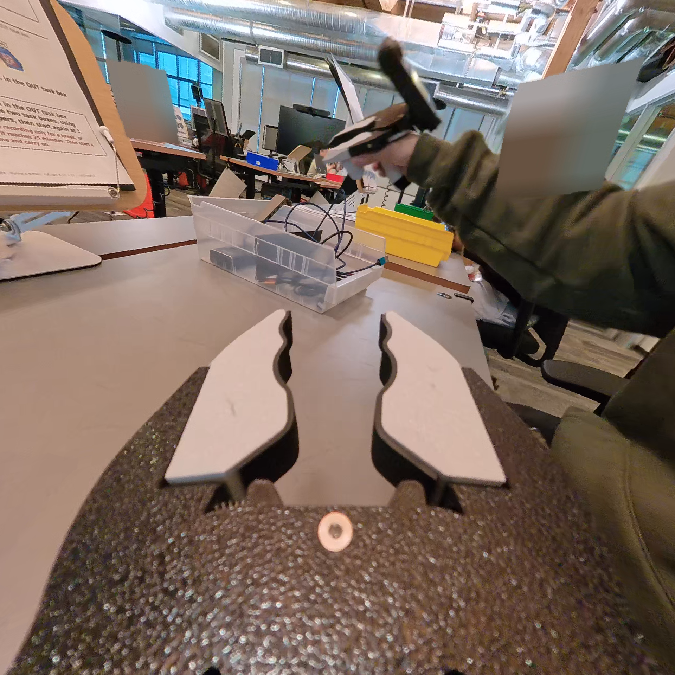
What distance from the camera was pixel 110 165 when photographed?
367 mm

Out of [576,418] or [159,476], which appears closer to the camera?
[159,476]

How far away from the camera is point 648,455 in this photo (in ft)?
0.83

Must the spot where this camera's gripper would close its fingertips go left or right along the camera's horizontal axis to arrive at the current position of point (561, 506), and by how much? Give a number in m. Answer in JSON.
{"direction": "right", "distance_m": 0.045}

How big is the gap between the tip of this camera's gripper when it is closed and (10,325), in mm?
331

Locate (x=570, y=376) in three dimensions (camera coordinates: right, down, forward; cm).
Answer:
(38.3, 6.4, 46.7)

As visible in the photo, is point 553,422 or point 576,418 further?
point 553,422

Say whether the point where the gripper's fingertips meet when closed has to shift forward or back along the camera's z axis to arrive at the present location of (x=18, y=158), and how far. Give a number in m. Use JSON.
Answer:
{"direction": "forward", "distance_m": 0.141}

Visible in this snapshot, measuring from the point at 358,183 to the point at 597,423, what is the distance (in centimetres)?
109.8

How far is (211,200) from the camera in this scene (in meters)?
0.50

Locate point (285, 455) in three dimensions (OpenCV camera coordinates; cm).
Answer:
(-1.3, 3.0, 7.1)

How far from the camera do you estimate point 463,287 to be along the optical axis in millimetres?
734

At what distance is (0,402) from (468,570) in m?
0.30

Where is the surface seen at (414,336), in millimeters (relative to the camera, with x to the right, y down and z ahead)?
(29, 0, 107)

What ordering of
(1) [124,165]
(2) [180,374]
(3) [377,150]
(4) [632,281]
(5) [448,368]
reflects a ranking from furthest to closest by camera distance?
(3) [377,150] → (1) [124,165] → (4) [632,281] → (2) [180,374] → (5) [448,368]

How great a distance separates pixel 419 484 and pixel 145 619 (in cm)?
4.9

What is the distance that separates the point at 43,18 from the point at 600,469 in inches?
29.55

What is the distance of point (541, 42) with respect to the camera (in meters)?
3.46

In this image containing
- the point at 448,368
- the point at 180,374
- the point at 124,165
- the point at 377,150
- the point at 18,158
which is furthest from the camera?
the point at 377,150

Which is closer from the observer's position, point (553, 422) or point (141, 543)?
point (141, 543)

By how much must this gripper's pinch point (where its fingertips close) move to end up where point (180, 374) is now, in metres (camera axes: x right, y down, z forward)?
(-0.145, 0.045, 0.120)

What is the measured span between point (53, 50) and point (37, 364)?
373 mm

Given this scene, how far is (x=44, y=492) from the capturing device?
161 millimetres

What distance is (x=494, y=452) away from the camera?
6.6 cm

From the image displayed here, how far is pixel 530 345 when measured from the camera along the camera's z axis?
3.734 ft

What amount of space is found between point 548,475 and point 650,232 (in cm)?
42.5

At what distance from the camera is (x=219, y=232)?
1.506 feet
